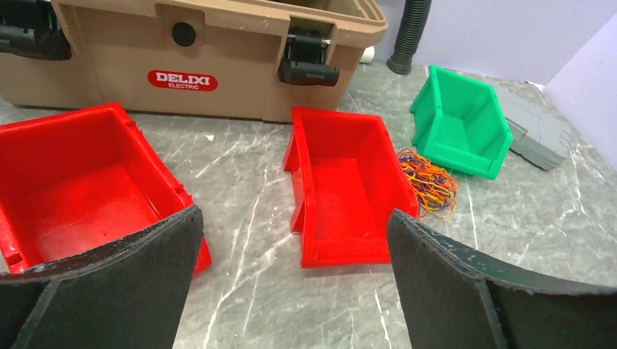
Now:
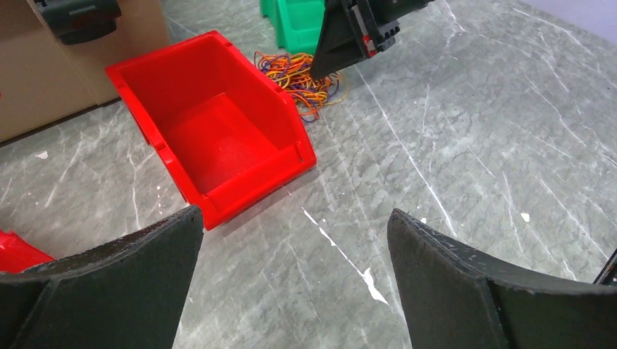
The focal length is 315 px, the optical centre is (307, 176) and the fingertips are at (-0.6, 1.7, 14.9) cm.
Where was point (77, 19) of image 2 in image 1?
[308, 79]
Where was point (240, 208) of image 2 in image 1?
[332, 264]
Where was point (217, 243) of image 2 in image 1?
[299, 280]
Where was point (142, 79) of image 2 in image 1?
[313, 126]
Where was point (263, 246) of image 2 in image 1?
[331, 303]
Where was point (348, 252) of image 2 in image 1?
out of view
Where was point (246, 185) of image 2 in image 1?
[347, 250]
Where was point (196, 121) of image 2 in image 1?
[325, 170]
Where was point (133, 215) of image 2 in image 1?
[249, 219]
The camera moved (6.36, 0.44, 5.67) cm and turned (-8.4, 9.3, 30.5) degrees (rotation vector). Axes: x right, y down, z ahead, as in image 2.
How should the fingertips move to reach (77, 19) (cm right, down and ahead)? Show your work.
Match in image 1: (308, 79)
Lens distortion: small
With the camera's turn undone = (308, 79) rotated by (8.4, -9.3, -30.5) degrees = (191, 53)
Shift in x = 191 - 77 = 114 px
Pixels from centre = 191 - 307 = -116 px
Depth = (focal length * move right - pixels from centre * move ahead) / shift = (315 * 6.36 - (-116) * 5.67) / 114 = (2003.4 - (-657.72)) / 114 = 2661.12 / 114 = 23.3 cm
Right of the camera ≈ -17.3 cm
Down from the camera ≈ -11.8 cm
From the fingertips = (right, down, depth) - fingertips = (-17.3, -11.8, 23.3) - (-0.6, 1.7, 14.9) = (-16.7, -13.5, 8.4) cm
Between the fingers? no
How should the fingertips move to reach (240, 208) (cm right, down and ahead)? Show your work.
Match in image 1: (332, 264)
Lens distortion: small
With the camera's turn undone = (332, 264) rotated by (8.4, -9.3, -30.5) degrees = (311, 207)
Shift in x = 311 - 240 = 71 px
Pixels from centre = 311 - 307 = 4 px
Depth = (focal length * move right - pixels from centre * move ahead) / shift = (315 * 6.36 - 4 * 5.67) / 71 = (2003.4 - 22.68) / 71 = 1980.72 / 71 = 27.9 cm
Right of the camera = (x - centre x) * depth / focal length = (240 - 307) * 27.9 / 315 = -5.9 cm
Down from the camera = (y - centre y) * depth / focal length = (208 - 176) * 27.9 / 315 = 2.8 cm
From the fingertips = (right, down, depth) - fingertips = (-5.9, 2.8, 27.9) - (-0.6, 1.7, 14.9) = (-5.3, 1.1, 13.0) cm
Between the fingers? no
